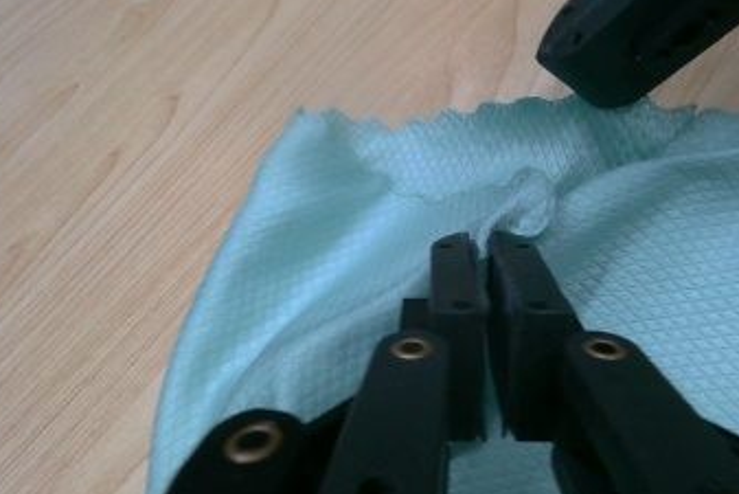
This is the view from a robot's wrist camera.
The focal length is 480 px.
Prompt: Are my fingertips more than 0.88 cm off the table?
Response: yes

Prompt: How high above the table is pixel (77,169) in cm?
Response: It's 0.0 cm up.

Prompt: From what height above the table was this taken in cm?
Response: It's 12.7 cm up.

